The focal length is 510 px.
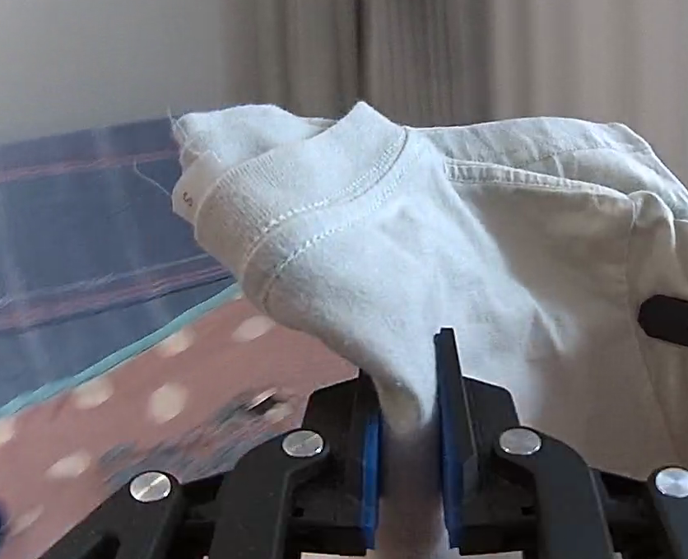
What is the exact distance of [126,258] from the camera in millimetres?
1088

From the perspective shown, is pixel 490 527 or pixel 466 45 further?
pixel 466 45

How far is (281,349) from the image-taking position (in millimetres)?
801

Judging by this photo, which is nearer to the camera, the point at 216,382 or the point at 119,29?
the point at 216,382

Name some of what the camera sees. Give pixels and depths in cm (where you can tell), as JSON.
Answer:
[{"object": "bed", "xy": [222, 380], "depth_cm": 77.3}, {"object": "small white garment", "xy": [484, 257]}]

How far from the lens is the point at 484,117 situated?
1.071m

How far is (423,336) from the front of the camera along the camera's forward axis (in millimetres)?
110

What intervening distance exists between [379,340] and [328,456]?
0.028 m

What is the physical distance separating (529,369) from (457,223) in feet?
0.158

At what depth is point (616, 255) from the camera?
156 mm

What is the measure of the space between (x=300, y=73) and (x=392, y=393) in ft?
4.597

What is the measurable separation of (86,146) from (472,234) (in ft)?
3.948

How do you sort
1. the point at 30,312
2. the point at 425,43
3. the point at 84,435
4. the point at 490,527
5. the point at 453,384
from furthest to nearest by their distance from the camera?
1. the point at 425,43
2. the point at 30,312
3. the point at 84,435
4. the point at 453,384
5. the point at 490,527

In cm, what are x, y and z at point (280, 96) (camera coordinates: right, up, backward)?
(-20.2, 54.3, -145.4)

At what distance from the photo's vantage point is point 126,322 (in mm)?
1025

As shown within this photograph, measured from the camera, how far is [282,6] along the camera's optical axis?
4.389 ft

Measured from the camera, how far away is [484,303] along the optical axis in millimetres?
136

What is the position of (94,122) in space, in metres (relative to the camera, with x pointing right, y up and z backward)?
(-0.681, 0.392, -1.193)
